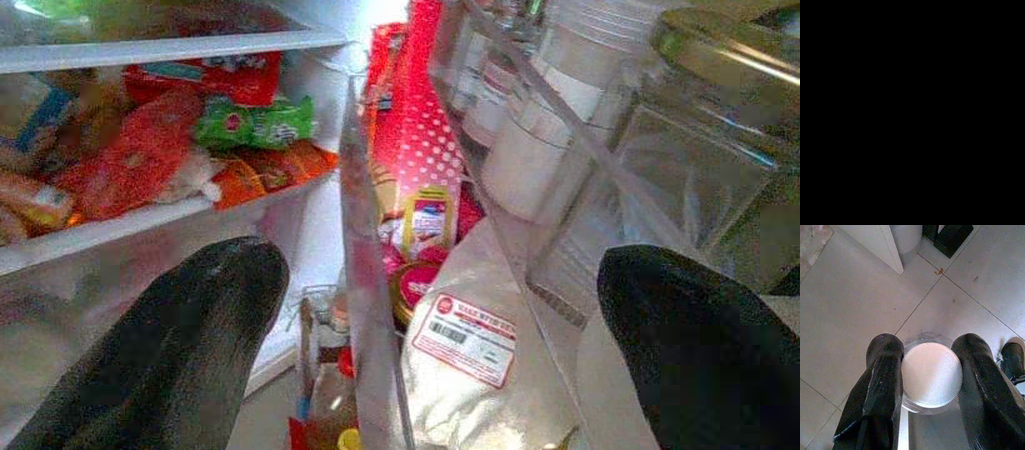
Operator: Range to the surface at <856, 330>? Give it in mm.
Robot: 632
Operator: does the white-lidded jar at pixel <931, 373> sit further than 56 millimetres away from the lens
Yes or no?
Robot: yes
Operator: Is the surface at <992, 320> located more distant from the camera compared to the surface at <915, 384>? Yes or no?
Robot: yes
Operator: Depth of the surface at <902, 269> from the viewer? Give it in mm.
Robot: 581
